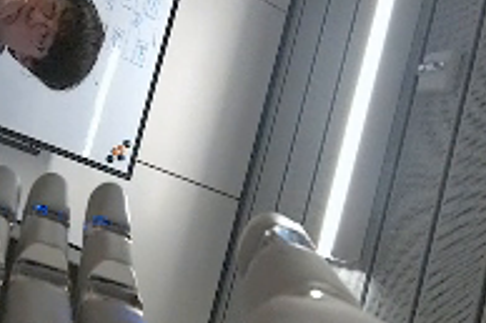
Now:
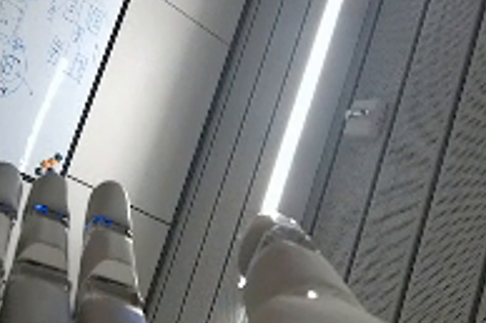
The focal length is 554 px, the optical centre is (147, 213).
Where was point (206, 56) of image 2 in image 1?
[264, 26]
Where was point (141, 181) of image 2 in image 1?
[207, 159]
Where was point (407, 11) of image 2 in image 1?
out of view
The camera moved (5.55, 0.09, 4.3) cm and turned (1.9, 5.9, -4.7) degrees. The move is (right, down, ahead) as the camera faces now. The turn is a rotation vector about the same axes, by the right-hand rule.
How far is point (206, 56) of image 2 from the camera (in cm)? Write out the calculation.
Same point in image 1: (264, 26)
Lens distortion: small, but non-square pixels can throw off triangulation
Depth ≈ 266.0 cm
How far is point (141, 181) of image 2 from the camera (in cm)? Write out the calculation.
Same point in image 1: (207, 159)
Lens distortion: small
With the camera's turn undone = (207, 159) rotated by (-1.9, -5.9, 4.7) degrees = (153, 180)
Disparity in x = 153 − 141 = 12 px
Pixels from centre = 153 − 147 = 6 px
Depth = (focal length × move right − pixels from centre × move ahead) / disparity = (554 × 5.55 − 6 × 4.3) / 12 = (3074.7 − 25.8) / 12 = 3048.9 / 12 = 254.1 cm
